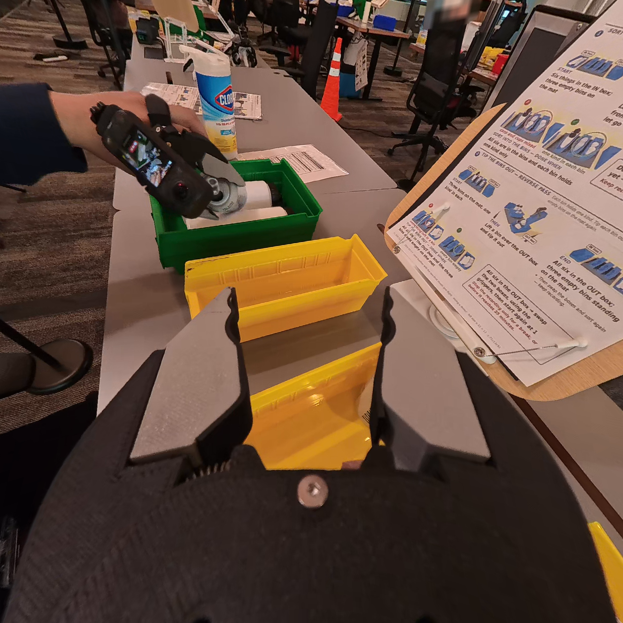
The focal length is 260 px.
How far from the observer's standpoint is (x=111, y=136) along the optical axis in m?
0.26

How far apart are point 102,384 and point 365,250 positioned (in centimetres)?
43.0

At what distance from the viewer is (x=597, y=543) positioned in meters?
0.24

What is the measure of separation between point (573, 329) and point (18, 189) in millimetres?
2720

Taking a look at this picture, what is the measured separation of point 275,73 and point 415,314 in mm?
1785

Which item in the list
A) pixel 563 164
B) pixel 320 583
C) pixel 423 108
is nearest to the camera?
pixel 320 583

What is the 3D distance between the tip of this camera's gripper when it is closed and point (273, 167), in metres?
0.55

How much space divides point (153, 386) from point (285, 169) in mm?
619

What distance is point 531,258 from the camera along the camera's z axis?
305 millimetres

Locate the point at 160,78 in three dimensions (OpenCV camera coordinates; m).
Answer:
(-0.639, -0.988, 1.108)

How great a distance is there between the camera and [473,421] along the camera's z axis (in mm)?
67

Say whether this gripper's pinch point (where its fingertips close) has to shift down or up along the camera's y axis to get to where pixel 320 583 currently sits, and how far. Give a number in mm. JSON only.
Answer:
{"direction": "down", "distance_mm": 55}

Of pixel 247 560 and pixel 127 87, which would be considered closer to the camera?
pixel 247 560

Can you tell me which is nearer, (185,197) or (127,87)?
(185,197)

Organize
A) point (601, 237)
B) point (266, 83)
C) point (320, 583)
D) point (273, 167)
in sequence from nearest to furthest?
1. point (320, 583)
2. point (601, 237)
3. point (273, 167)
4. point (266, 83)

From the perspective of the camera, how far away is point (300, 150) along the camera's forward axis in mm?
862

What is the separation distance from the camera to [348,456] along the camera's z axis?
0.34m

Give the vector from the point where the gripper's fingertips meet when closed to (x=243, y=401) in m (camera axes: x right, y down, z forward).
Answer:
(-0.018, 0.039, -0.081)

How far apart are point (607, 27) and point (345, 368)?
47.5cm

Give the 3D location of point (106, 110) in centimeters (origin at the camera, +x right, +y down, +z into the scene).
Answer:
(-20.2, -19.8, 25.7)

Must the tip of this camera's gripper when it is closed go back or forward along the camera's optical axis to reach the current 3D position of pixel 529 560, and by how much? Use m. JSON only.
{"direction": "back", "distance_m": 0.111}

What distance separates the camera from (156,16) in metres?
1.69

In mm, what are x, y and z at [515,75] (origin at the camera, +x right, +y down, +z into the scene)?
(483, -558, 619)

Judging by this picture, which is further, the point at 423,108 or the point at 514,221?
the point at 423,108

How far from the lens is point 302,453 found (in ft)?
1.09

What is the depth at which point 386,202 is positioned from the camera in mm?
733

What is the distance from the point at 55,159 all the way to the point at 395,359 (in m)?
0.46
